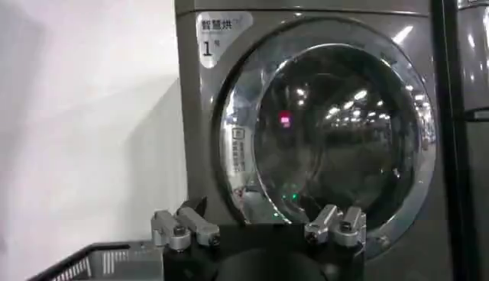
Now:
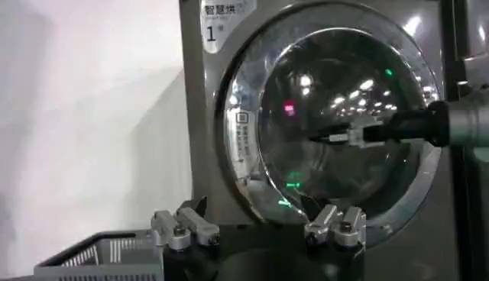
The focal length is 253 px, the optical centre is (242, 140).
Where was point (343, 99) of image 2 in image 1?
[338, 110]
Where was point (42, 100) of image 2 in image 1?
[35, 108]
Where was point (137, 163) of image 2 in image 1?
[132, 172]
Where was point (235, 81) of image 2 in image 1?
[232, 94]
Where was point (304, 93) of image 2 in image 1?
[299, 105]
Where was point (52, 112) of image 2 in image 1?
[45, 121]
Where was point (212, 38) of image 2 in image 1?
[208, 53]
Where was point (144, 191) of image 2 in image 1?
[138, 200]
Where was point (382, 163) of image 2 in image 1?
[378, 174]
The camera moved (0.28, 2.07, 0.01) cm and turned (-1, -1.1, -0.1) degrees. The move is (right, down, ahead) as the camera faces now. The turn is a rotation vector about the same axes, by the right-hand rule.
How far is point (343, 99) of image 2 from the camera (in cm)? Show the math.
Same point in image 1: (338, 110)
Lens distortion: small
Corrected for the turn = (338, 110) rotated by (1, 1.1, 0.1) degrees = (344, 105)
Shift in y = 105 - 99 = 6 px, too small to triangulate
Depth ≈ 58.0 cm
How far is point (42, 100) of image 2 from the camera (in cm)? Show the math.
Same point in image 1: (35, 108)
Lens distortion: small
Corrected for the turn = (35, 108) rotated by (1, 1.1, 0.1) degrees = (43, 104)
Shift in y = 104 - 100 = 4 px, too small to triangulate
Depth ≈ 125.3 cm
